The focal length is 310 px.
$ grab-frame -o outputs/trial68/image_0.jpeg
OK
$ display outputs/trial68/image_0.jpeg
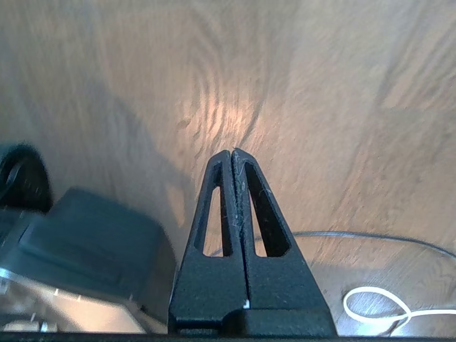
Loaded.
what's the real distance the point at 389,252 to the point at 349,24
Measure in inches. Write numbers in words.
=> Eighteen inches.
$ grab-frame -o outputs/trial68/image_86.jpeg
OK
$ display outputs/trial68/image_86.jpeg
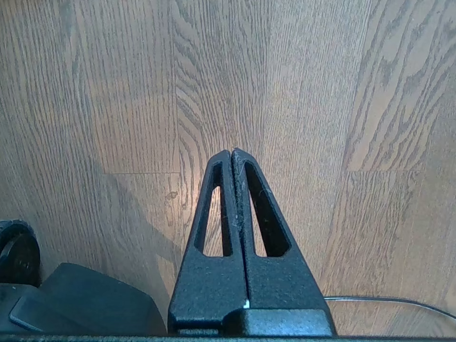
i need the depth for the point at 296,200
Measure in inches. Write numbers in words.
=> Nineteen inches.
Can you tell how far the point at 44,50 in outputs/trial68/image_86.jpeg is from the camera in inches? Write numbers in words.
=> Fifteen inches.
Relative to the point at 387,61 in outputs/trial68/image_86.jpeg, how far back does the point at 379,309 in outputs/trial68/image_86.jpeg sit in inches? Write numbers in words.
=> Seven inches.
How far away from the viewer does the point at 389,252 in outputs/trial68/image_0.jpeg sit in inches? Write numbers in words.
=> Twenty-five inches.
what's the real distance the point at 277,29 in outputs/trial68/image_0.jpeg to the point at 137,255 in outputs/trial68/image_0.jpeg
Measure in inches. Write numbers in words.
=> Fourteen inches.
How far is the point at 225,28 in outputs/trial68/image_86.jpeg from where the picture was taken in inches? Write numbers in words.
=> Fifteen inches.
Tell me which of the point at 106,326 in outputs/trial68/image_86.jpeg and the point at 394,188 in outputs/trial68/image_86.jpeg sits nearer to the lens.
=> The point at 106,326 in outputs/trial68/image_86.jpeg.
